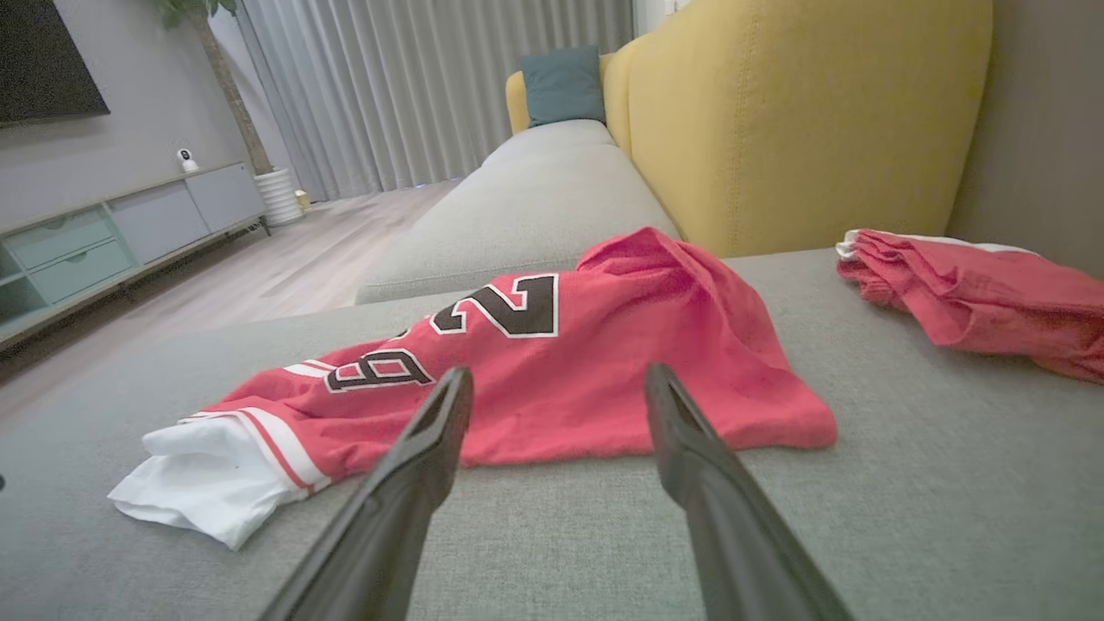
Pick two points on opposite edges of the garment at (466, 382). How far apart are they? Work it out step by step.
Physical size ~ 41.5 cm
Endpoints: (143, 439), (773, 330)
Apparent size = sqrt((773 - 143)**2 + (439 - 330)**2) = 639 px
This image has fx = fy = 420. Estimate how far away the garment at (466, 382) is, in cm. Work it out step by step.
Depth = focal length * physical size / apparent size = 420 * 41.5 / 639 = 27.3 cm
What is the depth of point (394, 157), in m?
3.69
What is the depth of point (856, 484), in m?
0.20
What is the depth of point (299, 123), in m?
3.56
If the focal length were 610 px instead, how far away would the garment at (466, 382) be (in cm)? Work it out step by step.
Depth = focal length * physical size / apparent size = 610 * 41.5 / 639 = 39.6 cm
